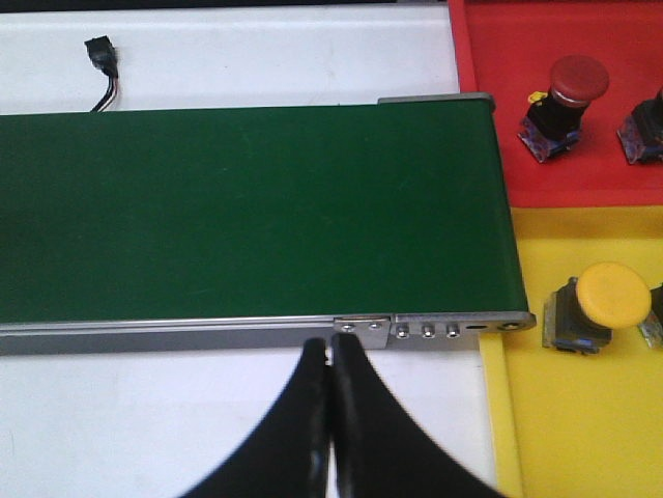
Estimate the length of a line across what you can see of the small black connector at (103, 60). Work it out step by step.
Actual span ~ 3.8 cm
Opposite edges: (97, 37), (108, 76)
Apparent span = sqrt((108 - 97)**2 + (76 - 37)**2) = 41 px
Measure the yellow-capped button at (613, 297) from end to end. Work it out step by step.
Actual span ~ 3.7 cm
Opposite edges: (613, 263), (613, 328)
Apparent span = 328 - 263 = 65 px
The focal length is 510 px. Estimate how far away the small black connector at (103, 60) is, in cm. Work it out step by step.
Distance = focal length * actual span / apparent span = 510 * 3.8 / 41 = 47.3 cm
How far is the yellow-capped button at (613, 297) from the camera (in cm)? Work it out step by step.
Distance = focal length * actual span / apparent span = 510 * 3.7 / 65 = 29.0 cm
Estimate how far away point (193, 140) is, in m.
0.342
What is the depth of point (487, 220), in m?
0.311
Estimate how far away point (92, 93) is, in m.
0.451
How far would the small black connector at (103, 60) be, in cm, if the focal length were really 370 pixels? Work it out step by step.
Distance = focal length * actual span / apparent span = 370 * 3.8 / 41 = 34.3 cm
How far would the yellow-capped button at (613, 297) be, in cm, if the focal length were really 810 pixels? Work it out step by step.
Distance = focal length * actual span / apparent span = 810 * 3.7 / 65 = 46.1 cm
